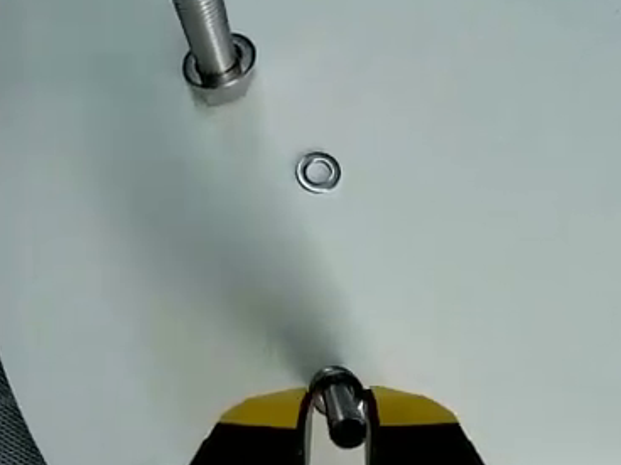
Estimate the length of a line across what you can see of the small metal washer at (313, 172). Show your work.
Physical size: about 2.0 cm
Edges: (296, 172), (341, 172)
Apparent size = 341 - 296 = 45 px
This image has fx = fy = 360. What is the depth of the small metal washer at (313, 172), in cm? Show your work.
Depth = focal length * physical size / apparent size = 360 * 2.0 / 45 = 16.0 cm
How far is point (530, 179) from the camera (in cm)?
16.3
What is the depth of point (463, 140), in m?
0.165
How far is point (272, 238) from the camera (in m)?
0.149
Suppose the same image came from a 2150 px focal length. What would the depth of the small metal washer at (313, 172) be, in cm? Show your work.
Depth = focal length * physical size / apparent size = 2150 * 2.0 / 45 = 95.6 cm
